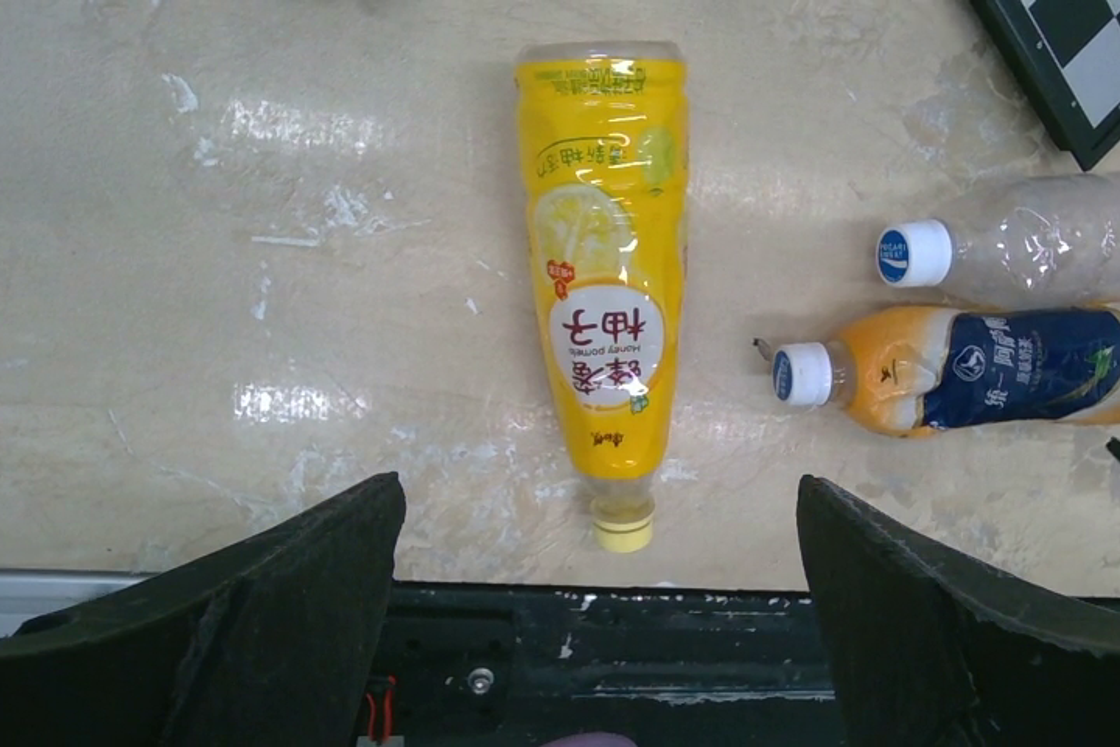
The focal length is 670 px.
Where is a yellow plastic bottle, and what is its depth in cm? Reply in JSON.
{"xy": [604, 109], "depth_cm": 23.2}
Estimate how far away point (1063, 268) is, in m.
0.305
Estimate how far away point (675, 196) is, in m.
0.254
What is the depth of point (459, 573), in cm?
34.1
